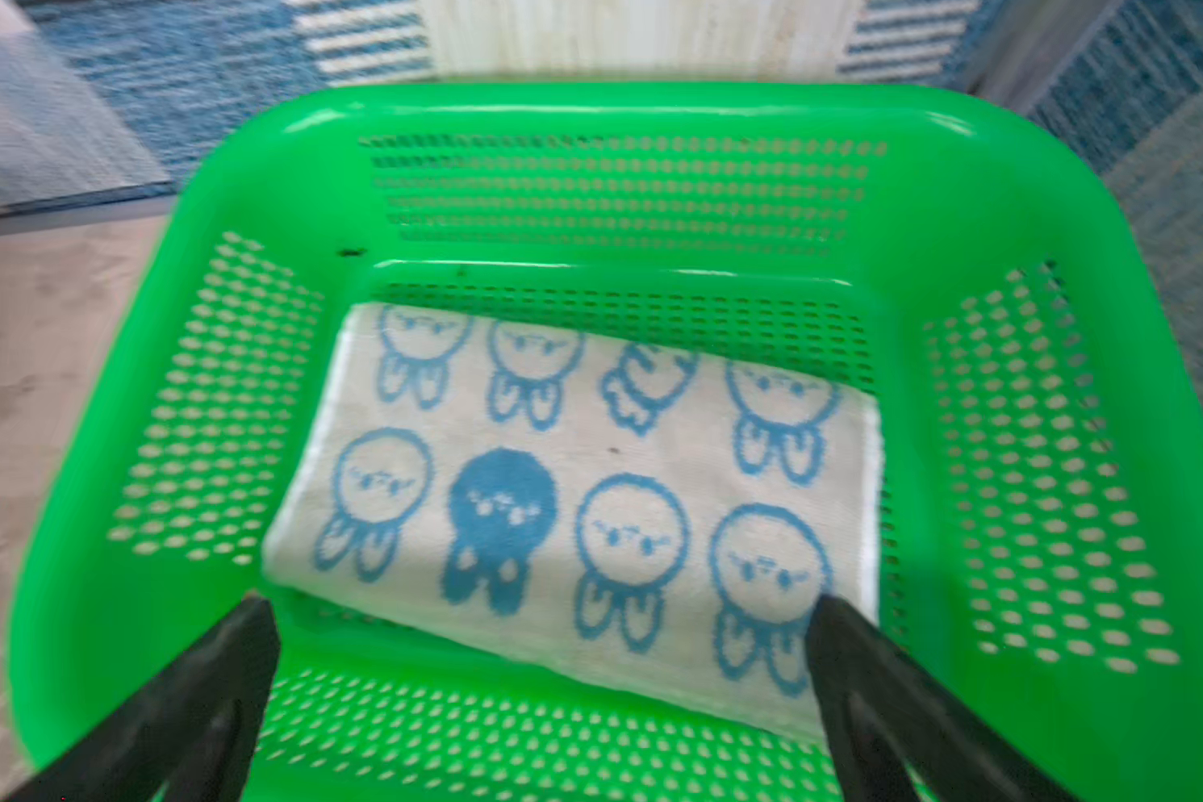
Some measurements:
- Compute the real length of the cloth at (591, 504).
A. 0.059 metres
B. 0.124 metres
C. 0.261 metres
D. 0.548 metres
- C.
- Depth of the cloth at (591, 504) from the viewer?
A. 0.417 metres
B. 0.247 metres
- B.
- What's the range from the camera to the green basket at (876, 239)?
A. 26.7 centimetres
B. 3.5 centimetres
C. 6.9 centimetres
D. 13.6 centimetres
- A.
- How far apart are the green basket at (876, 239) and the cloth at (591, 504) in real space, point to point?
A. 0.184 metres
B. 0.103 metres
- A.
